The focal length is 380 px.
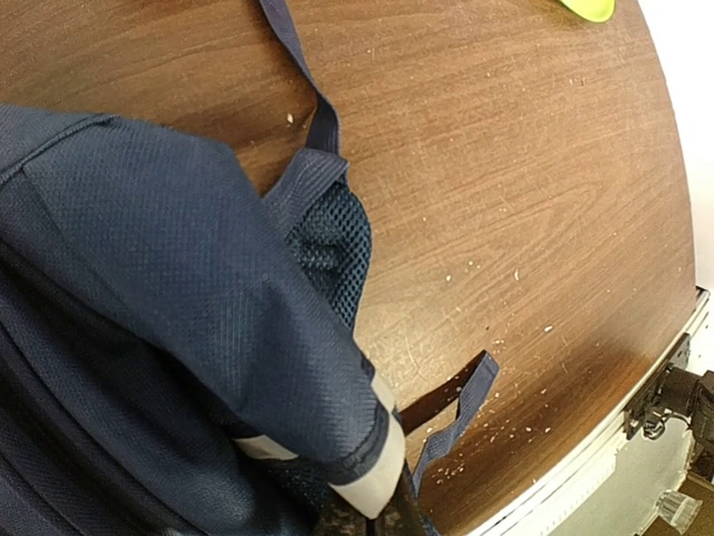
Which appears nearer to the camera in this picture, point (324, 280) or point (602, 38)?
point (324, 280)

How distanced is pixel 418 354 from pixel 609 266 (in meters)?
0.24

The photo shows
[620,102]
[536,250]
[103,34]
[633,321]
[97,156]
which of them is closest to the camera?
[97,156]

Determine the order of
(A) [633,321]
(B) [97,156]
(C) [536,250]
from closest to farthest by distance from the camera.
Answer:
(B) [97,156] < (C) [536,250] < (A) [633,321]

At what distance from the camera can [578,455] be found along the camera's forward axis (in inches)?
14.82

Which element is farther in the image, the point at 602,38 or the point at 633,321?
the point at 633,321

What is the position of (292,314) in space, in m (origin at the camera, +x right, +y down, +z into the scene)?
(-0.016, 0.008, 0.079)

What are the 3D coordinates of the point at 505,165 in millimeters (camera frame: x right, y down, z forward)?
(108, -87, 268)

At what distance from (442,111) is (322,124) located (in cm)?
8.8

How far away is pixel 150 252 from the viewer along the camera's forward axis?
0.07 m

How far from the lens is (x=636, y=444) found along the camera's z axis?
0.44m

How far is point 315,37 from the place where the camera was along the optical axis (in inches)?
8.02

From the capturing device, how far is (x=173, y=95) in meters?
0.18

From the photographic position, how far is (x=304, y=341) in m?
0.08

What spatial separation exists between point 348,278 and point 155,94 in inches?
6.24

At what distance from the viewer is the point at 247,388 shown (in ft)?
0.27

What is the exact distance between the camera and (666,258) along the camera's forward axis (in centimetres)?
38.9

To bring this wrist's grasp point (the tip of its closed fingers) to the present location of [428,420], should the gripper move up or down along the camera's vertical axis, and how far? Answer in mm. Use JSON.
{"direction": "down", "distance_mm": 57}

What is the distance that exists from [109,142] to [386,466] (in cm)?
9.8

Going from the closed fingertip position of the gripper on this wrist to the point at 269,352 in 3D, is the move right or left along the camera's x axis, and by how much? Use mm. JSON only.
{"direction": "left", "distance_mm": 22}

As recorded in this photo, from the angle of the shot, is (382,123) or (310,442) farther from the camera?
(382,123)

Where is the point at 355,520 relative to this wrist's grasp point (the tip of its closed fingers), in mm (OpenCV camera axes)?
(-3, -4, -27)

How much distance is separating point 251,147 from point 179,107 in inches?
2.01

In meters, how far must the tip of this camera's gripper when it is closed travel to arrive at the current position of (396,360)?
0.17

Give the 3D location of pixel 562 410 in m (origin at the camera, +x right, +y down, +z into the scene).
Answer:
(0.207, 0.138, 0.342)

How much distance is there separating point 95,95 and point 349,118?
0.16 metres

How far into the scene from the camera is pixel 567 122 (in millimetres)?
288
